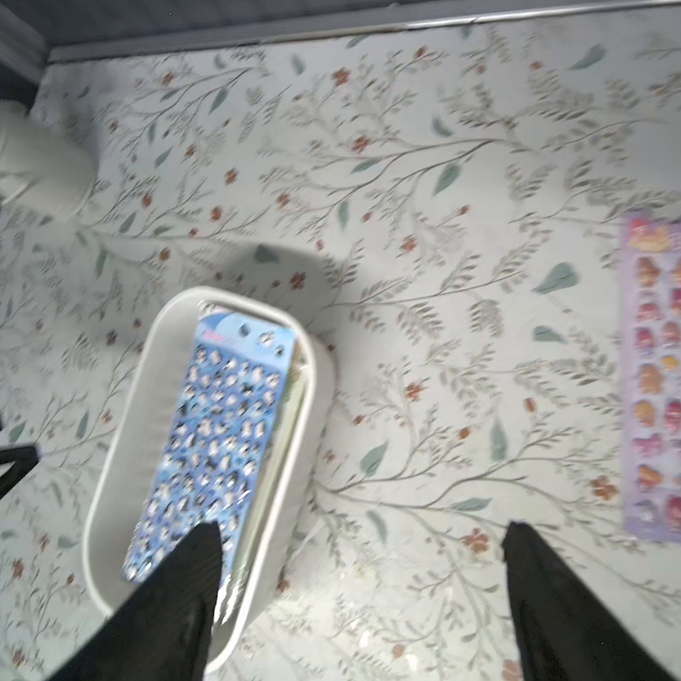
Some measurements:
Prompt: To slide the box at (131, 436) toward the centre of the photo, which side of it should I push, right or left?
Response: Left

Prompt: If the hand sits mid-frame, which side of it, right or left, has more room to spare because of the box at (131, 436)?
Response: Right

